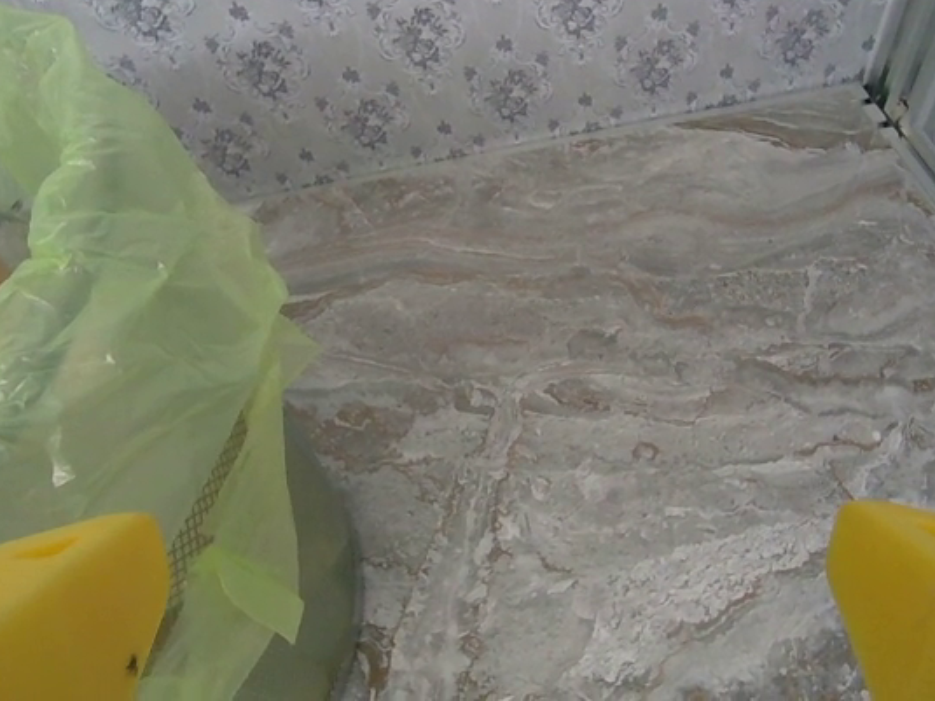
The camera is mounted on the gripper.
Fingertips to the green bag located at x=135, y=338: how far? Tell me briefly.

roughly 8 cm

